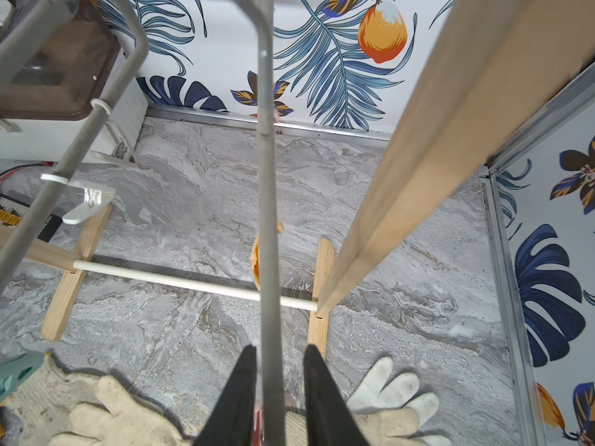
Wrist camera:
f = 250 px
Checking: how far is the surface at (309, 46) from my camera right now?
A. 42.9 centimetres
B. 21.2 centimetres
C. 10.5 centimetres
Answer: A
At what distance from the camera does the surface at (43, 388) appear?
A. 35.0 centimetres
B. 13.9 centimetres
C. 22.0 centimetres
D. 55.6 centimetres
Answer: A
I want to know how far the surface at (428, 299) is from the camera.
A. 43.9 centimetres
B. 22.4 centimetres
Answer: A
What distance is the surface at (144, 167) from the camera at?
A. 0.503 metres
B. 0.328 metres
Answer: A
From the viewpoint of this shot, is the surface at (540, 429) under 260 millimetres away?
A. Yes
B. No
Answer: B
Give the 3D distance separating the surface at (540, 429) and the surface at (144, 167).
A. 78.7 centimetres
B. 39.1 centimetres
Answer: A
